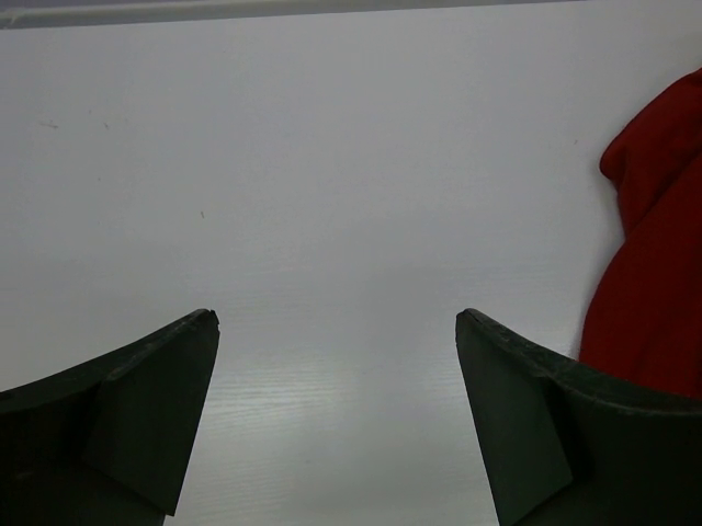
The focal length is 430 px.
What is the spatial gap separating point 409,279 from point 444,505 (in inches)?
6.82

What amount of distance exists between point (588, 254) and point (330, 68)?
1.028 feet

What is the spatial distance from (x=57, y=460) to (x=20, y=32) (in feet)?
1.90

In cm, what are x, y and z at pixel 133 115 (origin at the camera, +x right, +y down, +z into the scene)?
(-22.1, -15.3, 42.5)

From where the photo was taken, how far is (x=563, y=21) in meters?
0.48

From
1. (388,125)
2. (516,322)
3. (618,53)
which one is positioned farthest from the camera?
(618,53)

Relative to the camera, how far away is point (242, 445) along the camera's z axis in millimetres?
320

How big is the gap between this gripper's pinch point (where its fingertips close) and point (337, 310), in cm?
20.9

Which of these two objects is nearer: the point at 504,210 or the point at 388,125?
the point at 504,210

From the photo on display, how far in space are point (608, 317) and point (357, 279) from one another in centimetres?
20.8

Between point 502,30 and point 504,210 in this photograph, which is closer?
point 504,210

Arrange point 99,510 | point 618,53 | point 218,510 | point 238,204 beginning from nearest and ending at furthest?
point 99,510, point 218,510, point 238,204, point 618,53

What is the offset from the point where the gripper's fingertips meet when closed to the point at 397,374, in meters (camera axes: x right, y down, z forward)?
(0.040, 0.067, 0.190)

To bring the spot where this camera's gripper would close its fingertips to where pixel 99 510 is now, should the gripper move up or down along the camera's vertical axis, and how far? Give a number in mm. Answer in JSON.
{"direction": "down", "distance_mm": 30}

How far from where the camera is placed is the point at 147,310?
1.167 ft

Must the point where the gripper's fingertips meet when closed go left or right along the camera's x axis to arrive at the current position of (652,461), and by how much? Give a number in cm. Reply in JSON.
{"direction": "right", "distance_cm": 4.4}

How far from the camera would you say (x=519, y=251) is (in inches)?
14.85

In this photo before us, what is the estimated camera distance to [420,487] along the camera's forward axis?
311 mm

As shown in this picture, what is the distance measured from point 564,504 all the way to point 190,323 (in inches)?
4.08

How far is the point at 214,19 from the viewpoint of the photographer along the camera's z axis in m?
0.48

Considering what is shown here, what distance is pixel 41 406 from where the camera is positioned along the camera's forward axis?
2.70 inches

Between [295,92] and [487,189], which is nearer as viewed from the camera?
[487,189]

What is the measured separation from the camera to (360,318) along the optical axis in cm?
35.5

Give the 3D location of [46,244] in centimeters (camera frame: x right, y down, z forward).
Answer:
(-27.2, -2.1, 37.5)

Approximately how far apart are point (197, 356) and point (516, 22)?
0.51m

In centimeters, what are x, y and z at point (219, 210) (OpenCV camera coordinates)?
(-12.2, -5.3, 38.9)

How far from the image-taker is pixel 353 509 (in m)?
0.31
